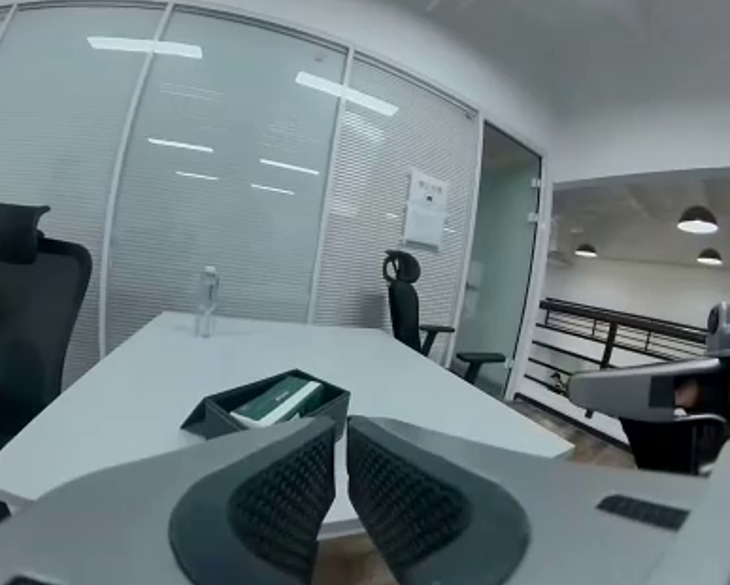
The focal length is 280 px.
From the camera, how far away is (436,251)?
185.4 centimetres

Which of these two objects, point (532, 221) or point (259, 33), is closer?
point (259, 33)

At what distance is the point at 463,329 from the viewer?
7.207ft

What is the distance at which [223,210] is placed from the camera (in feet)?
4.12

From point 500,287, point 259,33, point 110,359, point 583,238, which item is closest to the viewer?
point 110,359

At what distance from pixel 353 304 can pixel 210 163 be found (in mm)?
1086

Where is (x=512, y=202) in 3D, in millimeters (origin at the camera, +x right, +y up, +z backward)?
(1282, 762, -2276)

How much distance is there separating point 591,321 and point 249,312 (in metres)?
3.08

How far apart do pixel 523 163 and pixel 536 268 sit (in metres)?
0.95

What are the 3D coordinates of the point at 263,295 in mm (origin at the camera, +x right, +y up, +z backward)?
(-527, -16, -1407)

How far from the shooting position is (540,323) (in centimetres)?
278.5

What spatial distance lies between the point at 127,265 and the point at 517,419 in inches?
64.17

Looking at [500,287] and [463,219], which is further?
[500,287]

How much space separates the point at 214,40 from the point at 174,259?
121.0 centimetres

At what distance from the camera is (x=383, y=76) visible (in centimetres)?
152.0

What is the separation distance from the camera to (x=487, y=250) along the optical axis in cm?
219.9

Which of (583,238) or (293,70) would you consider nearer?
(293,70)

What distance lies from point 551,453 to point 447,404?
0.850ft

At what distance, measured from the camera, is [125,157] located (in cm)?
99.9

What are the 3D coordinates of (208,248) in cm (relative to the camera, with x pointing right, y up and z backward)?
(-76.4, 21.7, -125.2)

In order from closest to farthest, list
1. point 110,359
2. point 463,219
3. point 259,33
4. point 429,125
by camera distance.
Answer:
point 110,359
point 259,33
point 429,125
point 463,219

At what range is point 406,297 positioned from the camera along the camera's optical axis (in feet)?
4.16

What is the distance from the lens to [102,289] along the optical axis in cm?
103.9
